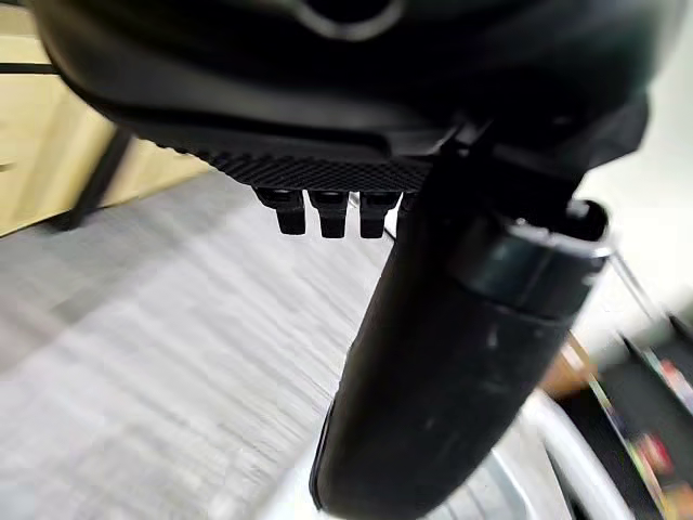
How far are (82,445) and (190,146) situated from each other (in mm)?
760

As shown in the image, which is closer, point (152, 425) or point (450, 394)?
point (450, 394)

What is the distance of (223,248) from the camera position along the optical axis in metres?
1.131

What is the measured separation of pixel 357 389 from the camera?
7.1 cm

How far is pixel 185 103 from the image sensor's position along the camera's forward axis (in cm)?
5.0

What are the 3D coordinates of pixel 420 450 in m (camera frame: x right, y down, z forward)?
(0.012, 0.036, 0.068)

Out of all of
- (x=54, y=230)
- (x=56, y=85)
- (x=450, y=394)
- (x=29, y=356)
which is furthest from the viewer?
(x=54, y=230)

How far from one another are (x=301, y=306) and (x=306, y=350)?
19.4 centimetres

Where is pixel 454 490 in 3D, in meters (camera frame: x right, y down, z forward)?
(0.021, 0.049, 0.076)

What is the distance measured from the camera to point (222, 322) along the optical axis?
0.937m

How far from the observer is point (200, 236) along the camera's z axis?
108.4 cm

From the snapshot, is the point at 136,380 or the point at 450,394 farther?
the point at 136,380

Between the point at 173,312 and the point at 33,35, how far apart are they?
2.041 feet

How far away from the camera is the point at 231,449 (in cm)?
75.0

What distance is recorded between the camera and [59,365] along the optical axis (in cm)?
61.8

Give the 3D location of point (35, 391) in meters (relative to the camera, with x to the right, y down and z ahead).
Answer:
(-0.573, 0.206, 0.572)

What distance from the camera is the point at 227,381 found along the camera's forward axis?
0.842 m

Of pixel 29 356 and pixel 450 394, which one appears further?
pixel 29 356

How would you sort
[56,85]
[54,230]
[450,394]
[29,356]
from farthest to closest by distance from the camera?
[54,230] → [29,356] → [56,85] → [450,394]

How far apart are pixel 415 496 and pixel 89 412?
77.2 cm

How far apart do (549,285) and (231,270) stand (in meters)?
1.141

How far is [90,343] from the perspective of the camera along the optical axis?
67.3cm

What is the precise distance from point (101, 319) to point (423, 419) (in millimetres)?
873
